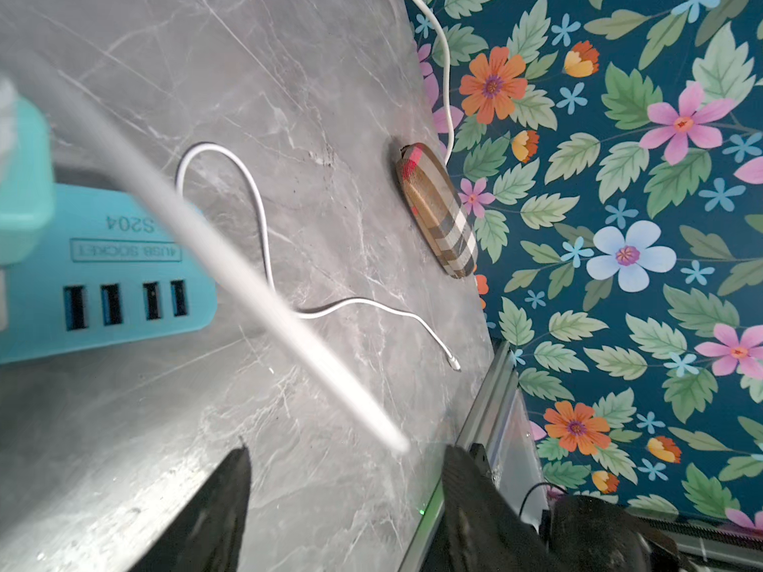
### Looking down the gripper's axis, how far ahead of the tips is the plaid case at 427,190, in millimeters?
263 millimeters

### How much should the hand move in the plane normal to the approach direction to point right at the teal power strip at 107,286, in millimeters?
left: 80 millimeters, then up: 35 millimeters

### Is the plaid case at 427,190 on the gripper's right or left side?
right

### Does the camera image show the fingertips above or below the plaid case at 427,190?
below

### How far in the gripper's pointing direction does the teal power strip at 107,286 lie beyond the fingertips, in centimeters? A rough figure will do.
3 centimeters

